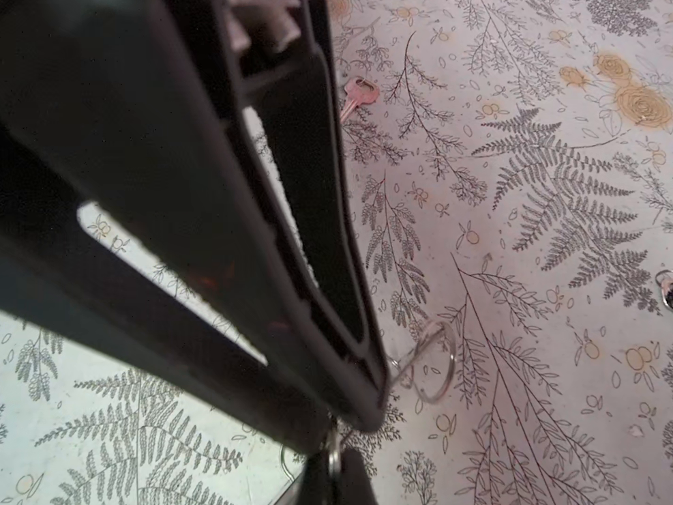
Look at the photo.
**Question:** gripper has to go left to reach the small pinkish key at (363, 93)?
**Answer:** no

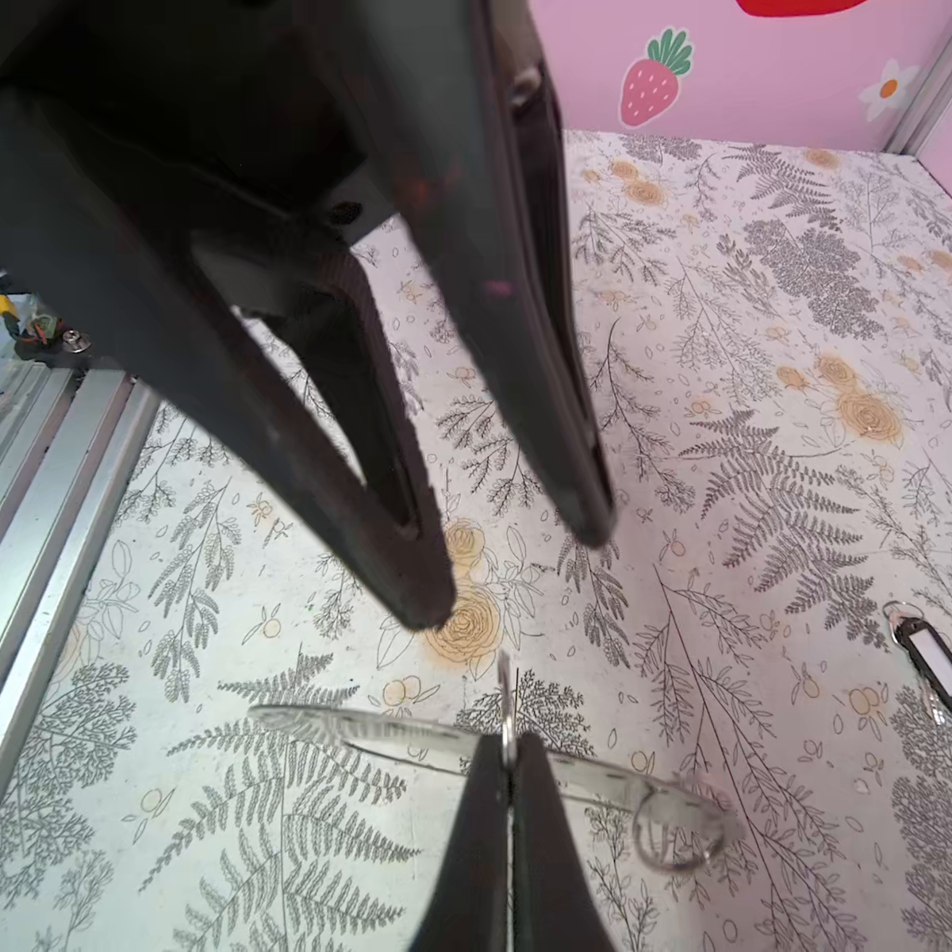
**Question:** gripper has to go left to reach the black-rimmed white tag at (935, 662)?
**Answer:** no

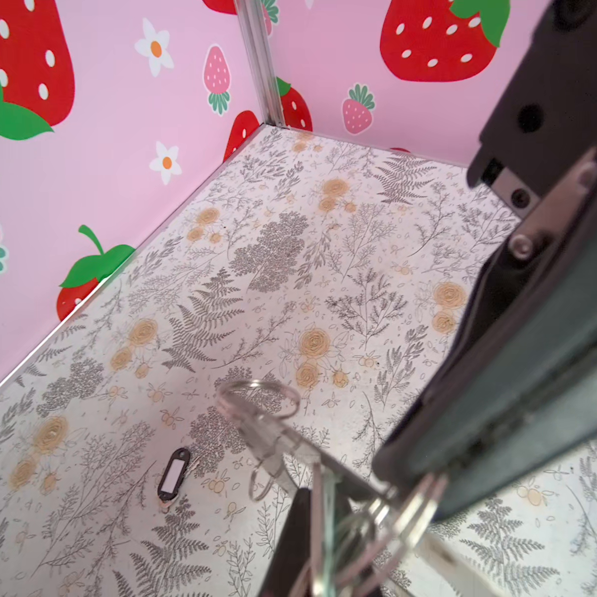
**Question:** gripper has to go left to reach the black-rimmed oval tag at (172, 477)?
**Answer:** yes

